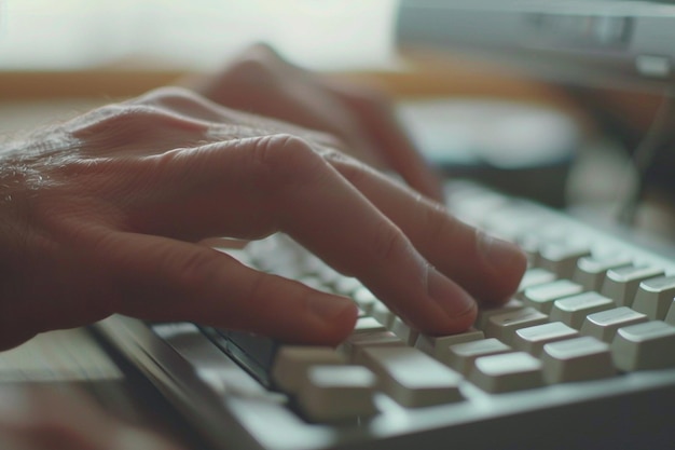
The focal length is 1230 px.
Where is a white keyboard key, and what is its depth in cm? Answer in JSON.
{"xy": [413, 377], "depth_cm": 28.9}
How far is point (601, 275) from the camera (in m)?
0.350
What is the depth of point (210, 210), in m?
0.340
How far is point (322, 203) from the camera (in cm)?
33.2
